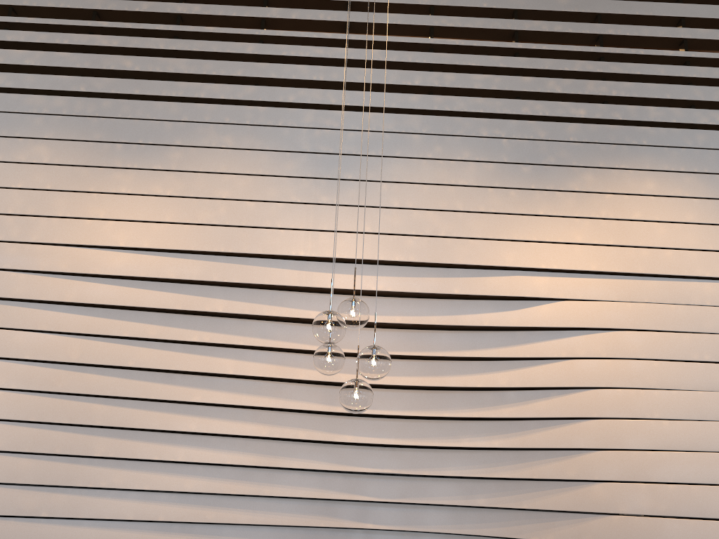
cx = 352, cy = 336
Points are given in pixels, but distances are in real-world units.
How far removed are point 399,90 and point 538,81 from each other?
0.93 m

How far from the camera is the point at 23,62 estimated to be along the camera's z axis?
4126mm

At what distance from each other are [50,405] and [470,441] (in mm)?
2568

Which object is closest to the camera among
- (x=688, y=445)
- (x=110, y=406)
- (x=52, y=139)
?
(x=688, y=445)

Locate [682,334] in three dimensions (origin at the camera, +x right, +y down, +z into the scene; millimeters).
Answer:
(1987, -12, 3722)

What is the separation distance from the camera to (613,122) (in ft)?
13.6

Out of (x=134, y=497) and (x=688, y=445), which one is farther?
(x=134, y=497)

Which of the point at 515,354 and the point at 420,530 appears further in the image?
the point at 420,530

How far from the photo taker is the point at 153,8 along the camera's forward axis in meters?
4.34

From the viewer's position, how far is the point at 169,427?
381 centimetres

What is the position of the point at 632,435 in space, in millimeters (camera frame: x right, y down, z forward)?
(1610, 570, 3560)

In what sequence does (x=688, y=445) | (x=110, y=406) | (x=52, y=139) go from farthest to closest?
(x=52, y=139) > (x=110, y=406) > (x=688, y=445)

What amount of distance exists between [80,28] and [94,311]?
206 centimetres

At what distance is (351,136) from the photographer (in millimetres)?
4029

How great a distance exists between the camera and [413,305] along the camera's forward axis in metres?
3.88

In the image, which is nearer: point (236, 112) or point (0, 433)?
point (0, 433)

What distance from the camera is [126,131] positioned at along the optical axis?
4009 mm

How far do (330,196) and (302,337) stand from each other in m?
0.91

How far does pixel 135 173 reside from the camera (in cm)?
394

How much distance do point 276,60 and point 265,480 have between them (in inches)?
111

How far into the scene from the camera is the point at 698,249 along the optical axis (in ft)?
12.7

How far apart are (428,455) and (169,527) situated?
170cm

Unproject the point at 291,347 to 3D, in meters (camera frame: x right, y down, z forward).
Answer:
(-0.38, 0.07, 3.88)
